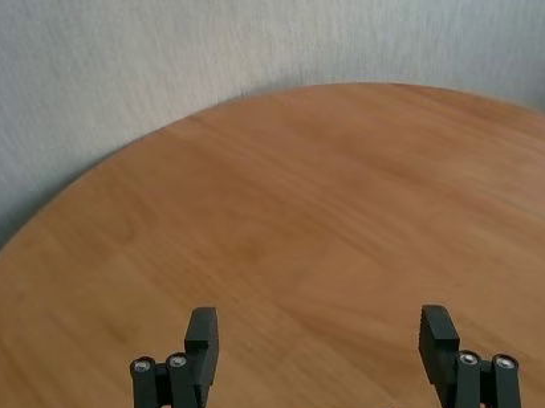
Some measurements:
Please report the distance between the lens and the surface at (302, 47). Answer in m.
Approx. 0.576 meters.
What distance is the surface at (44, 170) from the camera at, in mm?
Approx. 504 millimeters.
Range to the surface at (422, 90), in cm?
Approx. 52.6 centimeters.
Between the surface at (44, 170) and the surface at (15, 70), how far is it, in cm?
Approx. 10.4 centimeters.
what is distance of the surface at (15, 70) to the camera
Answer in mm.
Approx. 437 millimeters.
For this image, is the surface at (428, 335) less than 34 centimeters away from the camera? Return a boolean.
True
